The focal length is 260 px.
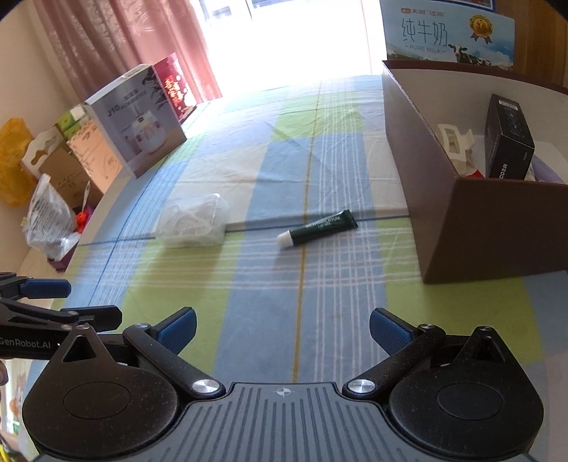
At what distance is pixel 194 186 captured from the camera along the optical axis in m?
0.389

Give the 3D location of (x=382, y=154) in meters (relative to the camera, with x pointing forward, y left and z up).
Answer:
(0.331, -0.137, 0.128)

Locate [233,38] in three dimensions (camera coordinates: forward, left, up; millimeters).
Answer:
(1112, 265, 1139)

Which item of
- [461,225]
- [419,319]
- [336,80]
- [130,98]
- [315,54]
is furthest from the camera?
[315,54]

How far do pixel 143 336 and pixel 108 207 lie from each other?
18.52 inches

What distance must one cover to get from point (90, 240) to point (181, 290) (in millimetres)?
267

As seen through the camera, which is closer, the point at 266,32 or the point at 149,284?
the point at 149,284

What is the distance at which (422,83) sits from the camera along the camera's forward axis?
0.285m

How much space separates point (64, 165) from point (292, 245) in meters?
1.163

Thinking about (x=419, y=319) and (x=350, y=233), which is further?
(x=350, y=233)

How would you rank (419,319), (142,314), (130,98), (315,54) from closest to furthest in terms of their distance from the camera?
(419,319)
(142,314)
(130,98)
(315,54)

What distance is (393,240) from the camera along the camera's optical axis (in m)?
0.249

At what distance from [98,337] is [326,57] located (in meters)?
1.566

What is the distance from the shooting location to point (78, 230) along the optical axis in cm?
86.2

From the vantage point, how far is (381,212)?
272 mm

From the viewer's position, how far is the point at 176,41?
1.024 m

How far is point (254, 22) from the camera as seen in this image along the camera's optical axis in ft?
3.424

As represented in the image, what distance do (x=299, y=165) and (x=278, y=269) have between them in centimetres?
16.5

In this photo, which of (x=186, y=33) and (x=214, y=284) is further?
(x=186, y=33)

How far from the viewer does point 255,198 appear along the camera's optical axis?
1.098 ft

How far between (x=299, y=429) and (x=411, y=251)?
0.228 metres

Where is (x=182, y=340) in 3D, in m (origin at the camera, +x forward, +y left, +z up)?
(0.110, 0.045, -0.042)

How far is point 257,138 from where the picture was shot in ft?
1.415
